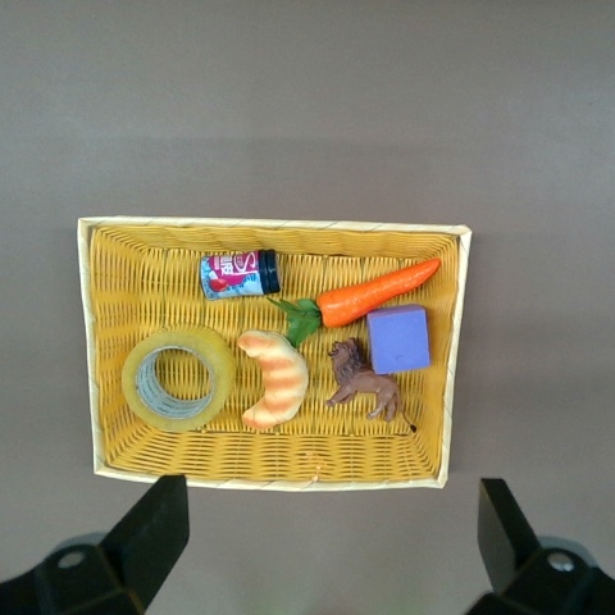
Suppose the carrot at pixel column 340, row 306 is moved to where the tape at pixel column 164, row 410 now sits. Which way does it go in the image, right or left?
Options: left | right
left
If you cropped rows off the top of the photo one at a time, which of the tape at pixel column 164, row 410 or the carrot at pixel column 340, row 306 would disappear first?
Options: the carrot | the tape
the carrot
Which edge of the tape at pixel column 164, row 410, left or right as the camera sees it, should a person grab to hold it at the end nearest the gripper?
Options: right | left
right
